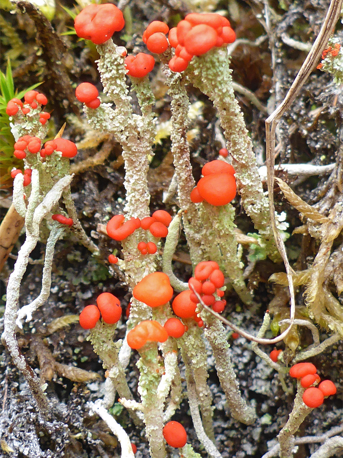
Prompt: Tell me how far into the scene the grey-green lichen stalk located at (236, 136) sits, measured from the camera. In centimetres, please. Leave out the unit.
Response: 4.1

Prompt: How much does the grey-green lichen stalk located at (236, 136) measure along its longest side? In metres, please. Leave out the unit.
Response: 0.016

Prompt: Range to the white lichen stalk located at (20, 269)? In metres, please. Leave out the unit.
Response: 0.040

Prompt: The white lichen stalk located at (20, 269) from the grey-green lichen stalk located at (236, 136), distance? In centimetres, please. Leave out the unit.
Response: 1.9

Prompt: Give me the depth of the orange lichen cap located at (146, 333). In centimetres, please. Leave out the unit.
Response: 3.5

